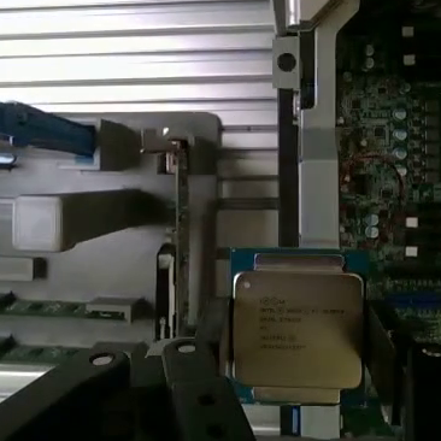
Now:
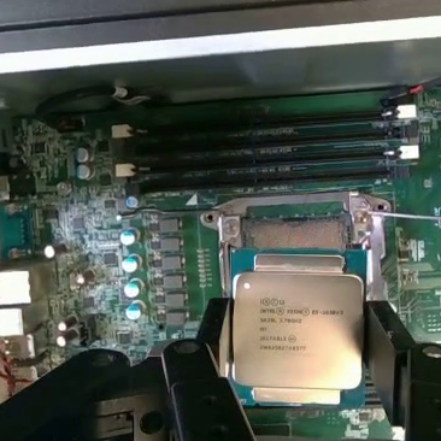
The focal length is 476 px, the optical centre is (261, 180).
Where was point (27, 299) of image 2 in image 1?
hidden
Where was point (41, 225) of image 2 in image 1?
hidden
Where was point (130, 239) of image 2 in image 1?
[403, 114]
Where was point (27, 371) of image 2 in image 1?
hidden
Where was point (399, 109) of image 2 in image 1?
out of view
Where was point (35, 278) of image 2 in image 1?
hidden
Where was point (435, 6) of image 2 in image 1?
out of view
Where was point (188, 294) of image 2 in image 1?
[439, 161]
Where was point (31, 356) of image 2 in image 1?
hidden
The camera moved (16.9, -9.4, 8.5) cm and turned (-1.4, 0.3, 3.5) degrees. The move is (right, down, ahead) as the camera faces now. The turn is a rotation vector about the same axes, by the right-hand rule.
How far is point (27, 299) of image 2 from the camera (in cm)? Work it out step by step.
Same point in image 1: hidden, so can't triangulate
Estimated depth ≈ 24.3 cm
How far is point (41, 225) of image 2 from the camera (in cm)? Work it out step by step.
Same point in image 1: hidden, so can't triangulate
Estimated depth ≈ 27.0 cm
